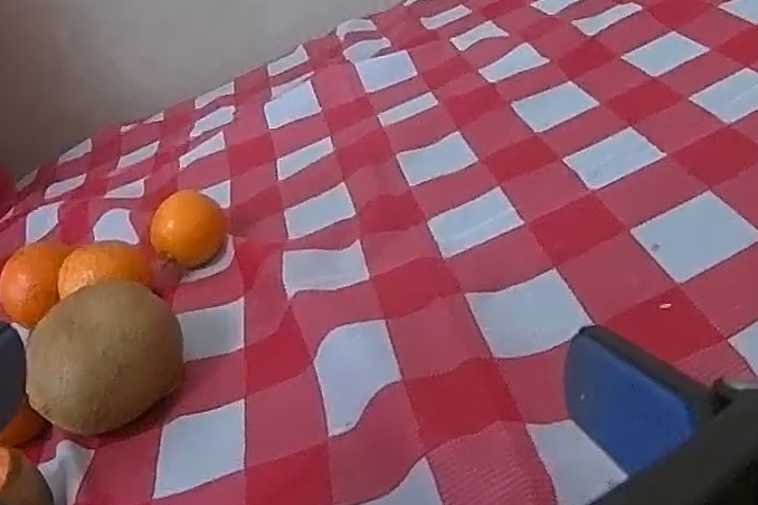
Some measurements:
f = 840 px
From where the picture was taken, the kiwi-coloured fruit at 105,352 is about 25.3 centimeters away.
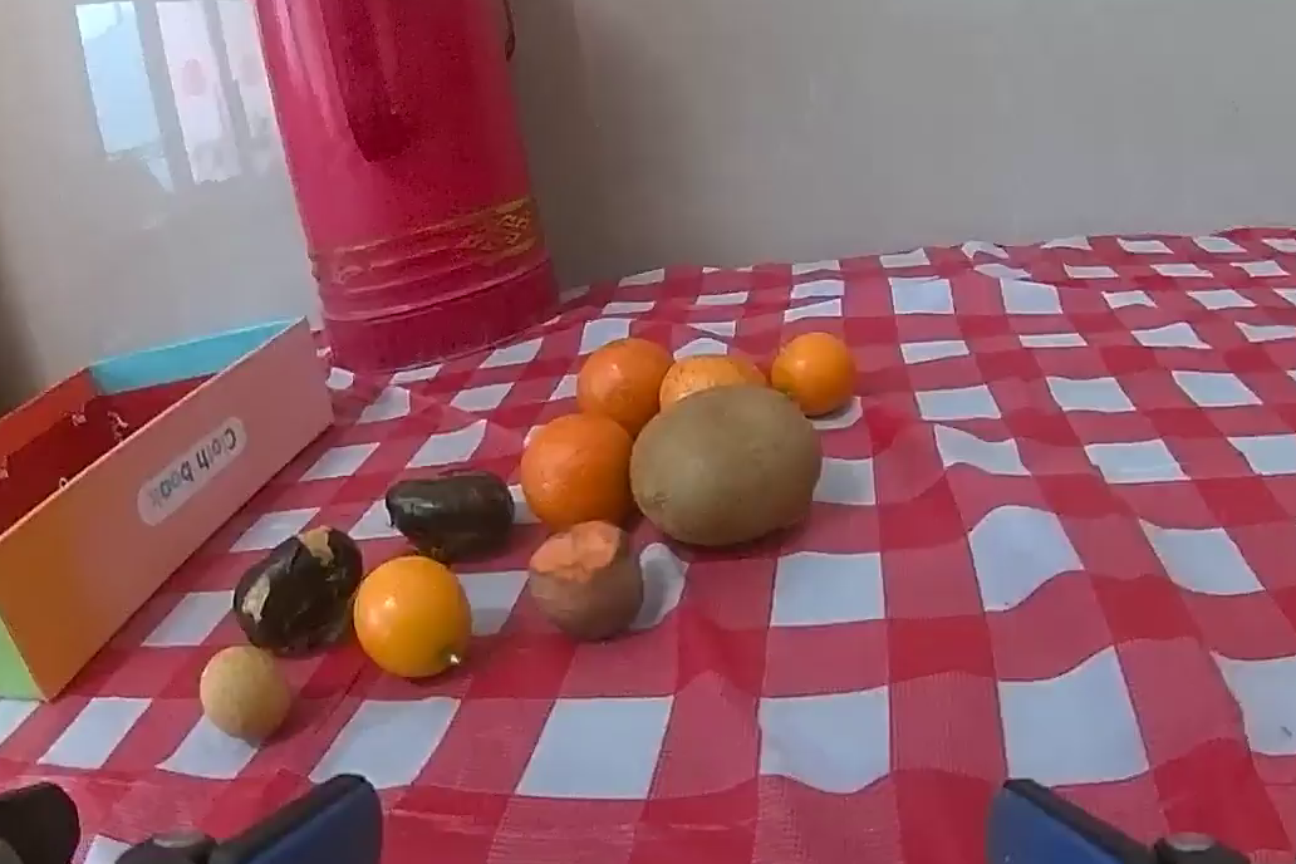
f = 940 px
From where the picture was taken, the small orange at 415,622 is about 23.3 centimeters away.
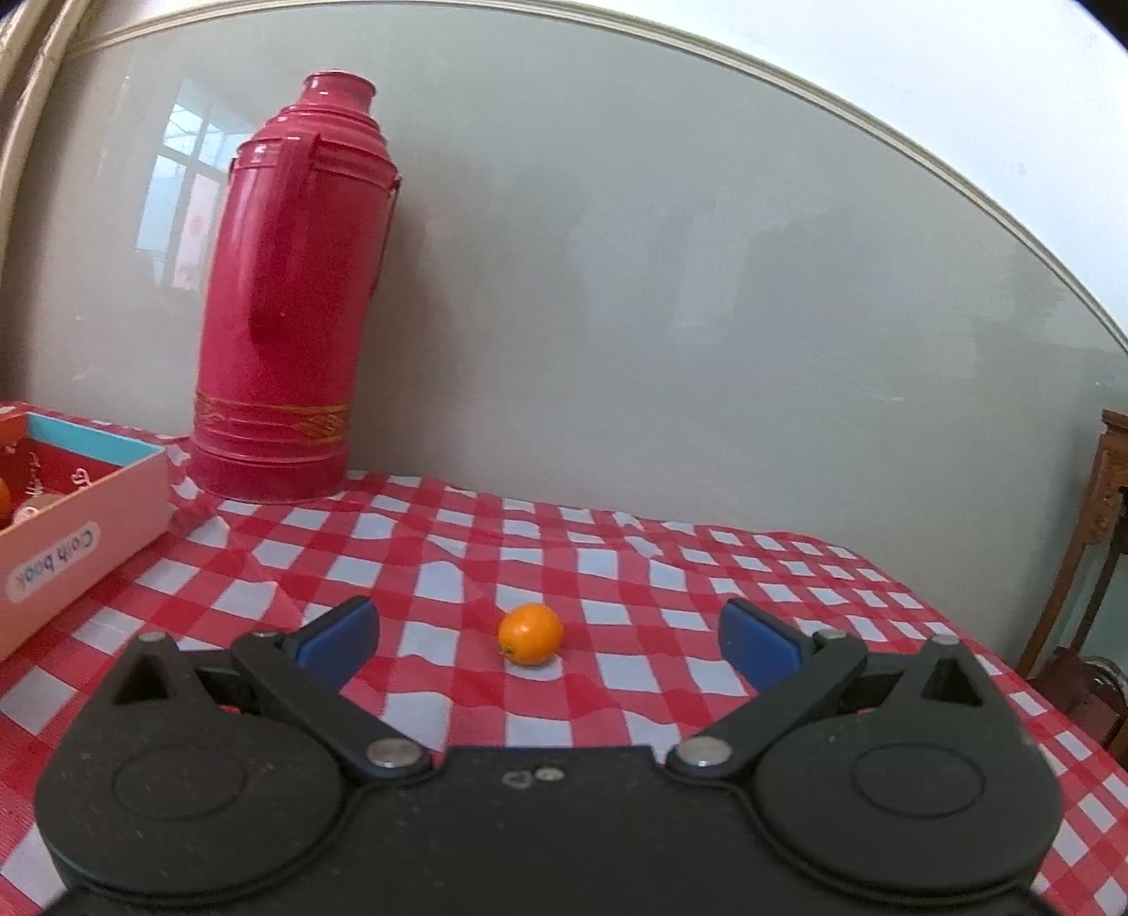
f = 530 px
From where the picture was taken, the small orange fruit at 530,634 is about 25.0 centimeters away.
